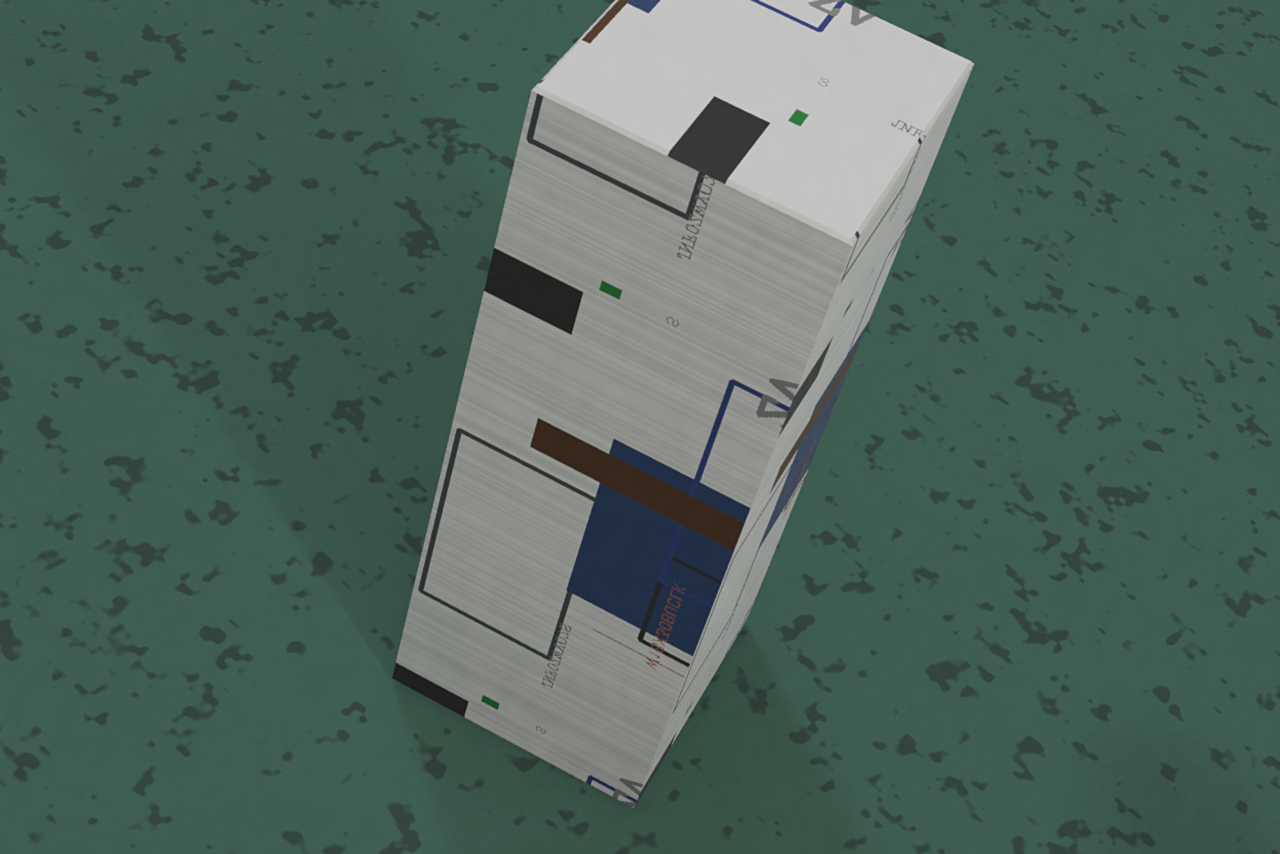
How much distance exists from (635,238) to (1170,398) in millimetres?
308

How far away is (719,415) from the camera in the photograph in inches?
18.18

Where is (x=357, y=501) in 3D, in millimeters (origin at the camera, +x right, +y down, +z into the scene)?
(-74, 20, 601)

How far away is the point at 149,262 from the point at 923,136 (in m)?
0.276

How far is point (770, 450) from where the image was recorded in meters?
0.462

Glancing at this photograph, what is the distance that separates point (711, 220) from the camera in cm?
43.2

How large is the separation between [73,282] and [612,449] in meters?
0.219

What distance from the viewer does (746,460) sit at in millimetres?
466

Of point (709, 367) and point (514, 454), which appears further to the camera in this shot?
point (514, 454)

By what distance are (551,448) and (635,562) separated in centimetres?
3.3

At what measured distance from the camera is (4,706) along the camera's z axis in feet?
1.754

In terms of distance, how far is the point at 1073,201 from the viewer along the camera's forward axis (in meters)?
0.759

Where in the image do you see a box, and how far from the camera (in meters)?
(661, 360), 0.460 meters

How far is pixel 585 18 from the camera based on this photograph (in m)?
0.769

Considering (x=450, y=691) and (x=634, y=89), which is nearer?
(x=634, y=89)

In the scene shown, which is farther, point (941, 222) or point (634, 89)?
point (941, 222)

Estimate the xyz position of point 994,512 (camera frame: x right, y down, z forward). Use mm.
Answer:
(101, 24, 651)

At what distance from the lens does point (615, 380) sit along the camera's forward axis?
468 mm
